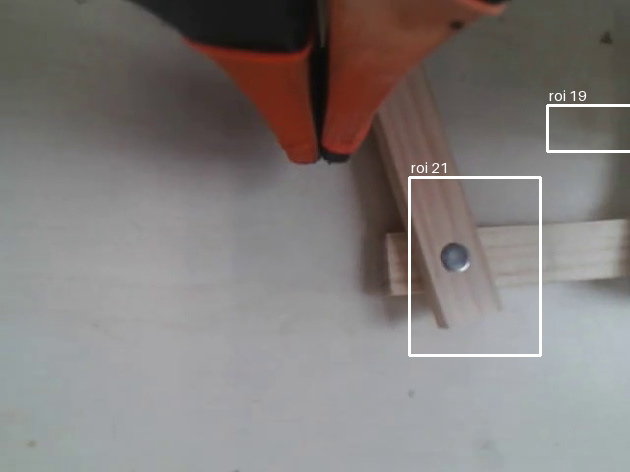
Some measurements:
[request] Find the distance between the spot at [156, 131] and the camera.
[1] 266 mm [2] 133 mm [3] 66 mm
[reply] [2]
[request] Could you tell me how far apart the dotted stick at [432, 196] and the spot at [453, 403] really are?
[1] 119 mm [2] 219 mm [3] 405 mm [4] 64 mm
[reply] [4]
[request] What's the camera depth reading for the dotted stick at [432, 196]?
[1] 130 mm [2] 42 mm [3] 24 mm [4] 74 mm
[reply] [1]
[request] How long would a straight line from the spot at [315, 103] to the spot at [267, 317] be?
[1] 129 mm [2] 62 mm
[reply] [2]
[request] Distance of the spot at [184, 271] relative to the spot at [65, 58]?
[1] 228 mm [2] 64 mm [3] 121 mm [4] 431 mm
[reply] [2]
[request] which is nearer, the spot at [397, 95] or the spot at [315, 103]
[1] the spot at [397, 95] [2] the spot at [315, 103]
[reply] [2]
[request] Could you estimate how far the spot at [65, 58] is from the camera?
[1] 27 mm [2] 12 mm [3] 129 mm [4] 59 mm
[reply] [3]
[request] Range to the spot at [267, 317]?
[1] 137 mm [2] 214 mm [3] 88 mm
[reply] [1]
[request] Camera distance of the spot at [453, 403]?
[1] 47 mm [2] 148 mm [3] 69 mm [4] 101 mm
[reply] [2]
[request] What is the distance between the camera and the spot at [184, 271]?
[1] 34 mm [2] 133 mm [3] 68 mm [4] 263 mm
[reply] [2]
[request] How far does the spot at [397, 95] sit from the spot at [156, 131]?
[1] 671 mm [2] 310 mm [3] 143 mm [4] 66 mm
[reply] [4]
